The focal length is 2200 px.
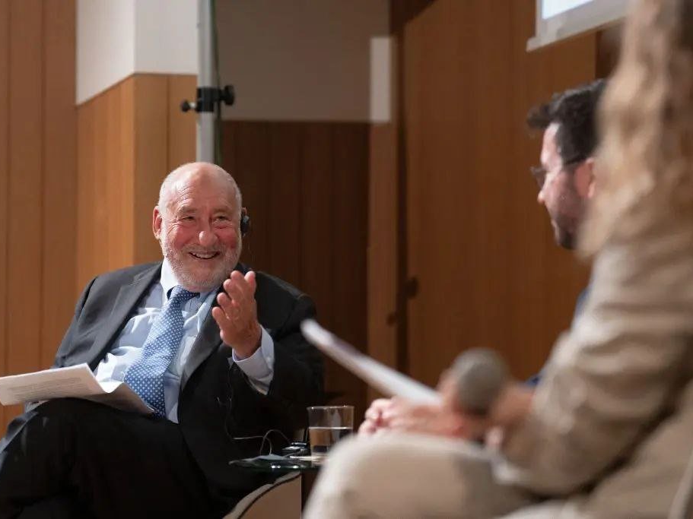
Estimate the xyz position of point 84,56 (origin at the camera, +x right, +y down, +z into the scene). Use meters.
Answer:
(-1.11, -0.86, 9.31)

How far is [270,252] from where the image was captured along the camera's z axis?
353 inches

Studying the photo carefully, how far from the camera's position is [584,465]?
2439 mm

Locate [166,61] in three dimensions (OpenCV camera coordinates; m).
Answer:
(-0.67, -0.74, 8.18)

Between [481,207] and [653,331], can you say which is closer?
[653,331]

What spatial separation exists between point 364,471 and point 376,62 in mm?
6387

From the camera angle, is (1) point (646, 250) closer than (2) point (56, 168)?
Yes

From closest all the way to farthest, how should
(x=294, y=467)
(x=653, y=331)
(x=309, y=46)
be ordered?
(x=653, y=331)
(x=294, y=467)
(x=309, y=46)

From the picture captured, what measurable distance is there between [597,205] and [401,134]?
6.46 meters

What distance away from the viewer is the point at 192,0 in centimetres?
823

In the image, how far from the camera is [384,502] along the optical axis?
107 inches

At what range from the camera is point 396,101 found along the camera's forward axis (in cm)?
899

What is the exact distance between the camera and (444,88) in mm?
8330

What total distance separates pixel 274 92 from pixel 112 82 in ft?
2.31

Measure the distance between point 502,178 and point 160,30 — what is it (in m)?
1.52

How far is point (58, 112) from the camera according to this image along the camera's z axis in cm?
946

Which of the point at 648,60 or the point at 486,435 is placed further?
the point at 486,435

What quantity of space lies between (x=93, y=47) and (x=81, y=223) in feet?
2.55

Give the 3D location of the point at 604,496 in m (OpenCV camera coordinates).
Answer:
(0.29, 0.27, 2.47)

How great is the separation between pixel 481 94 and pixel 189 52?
1.18 m

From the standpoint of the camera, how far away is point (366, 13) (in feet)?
29.7

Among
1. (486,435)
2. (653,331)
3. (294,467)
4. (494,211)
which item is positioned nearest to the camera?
(653,331)

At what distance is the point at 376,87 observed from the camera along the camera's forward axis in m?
9.07
